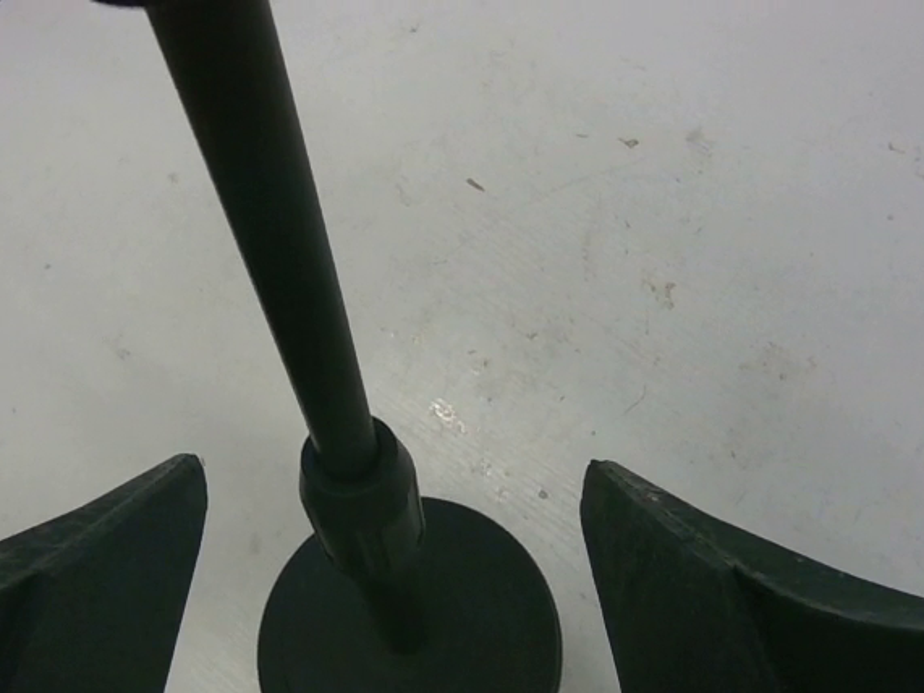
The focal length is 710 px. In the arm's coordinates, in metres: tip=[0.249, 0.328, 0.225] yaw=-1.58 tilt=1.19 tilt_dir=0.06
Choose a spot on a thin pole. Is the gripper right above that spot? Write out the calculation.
Thin pole: at (261, 133)
Where the gripper would land: (393, 475)
Offset right in the picture: about -0.003 m
Offset up in the picture: about 0.028 m
Picture right, in the arm's axes = (cos(yaw), sin(yaw)) = (cos(-1.58), sin(-1.58)) = (-0.009, -1.000)
Picture up, in the arm's axes = (-sin(yaw), cos(yaw)) = (1.000, -0.009)
Move = offset right * picture right + offset up * picture up = -0.003 * (-0.009, -1.000) + 0.028 * (1.000, -0.009) = (0.028, 0.003) m
Target = tip + move = (0.249, 0.328) + (0.028, 0.003) = (0.277, 0.331) m
Length of the move = sqrt(0.028^2 + 0.003^2) = 0.028 m
Lined up (within 0.02 m)? 0.028 >= 0.02, so no
